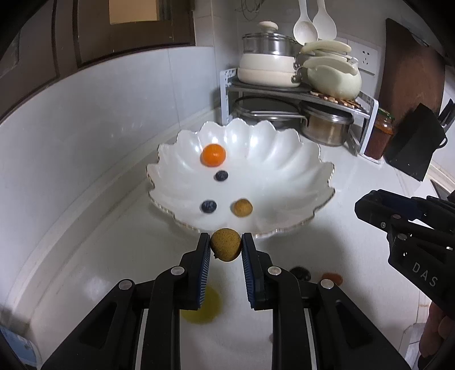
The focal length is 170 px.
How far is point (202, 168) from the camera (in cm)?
32.7
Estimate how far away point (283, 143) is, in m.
0.324
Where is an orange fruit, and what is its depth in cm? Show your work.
Position in the image: (213, 154)
Opposite edges: (200, 155), (226, 155)
Span in the image = 226 − 200 = 26 px
Actual span ≈ 4.8 cm
Distance = focal length × actual span / span in the image = 170 × 4.8 / 26 = 31.4 cm
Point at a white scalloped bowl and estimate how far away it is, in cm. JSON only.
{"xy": [284, 159], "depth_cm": 32.0}
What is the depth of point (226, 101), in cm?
41.0
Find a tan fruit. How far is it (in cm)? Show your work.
Position in the image: (241, 207)
Opposite edges: (233, 213), (250, 203)
Span in the image = √((250 − 233)² + (213 − 203)²) = 20 px
Actual span ≈ 2.8 cm
Distance = focal length × actual span / span in the image = 170 × 2.8 / 20 = 23.8 cm
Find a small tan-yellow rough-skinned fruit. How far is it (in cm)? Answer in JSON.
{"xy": [225, 245], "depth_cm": 10.8}
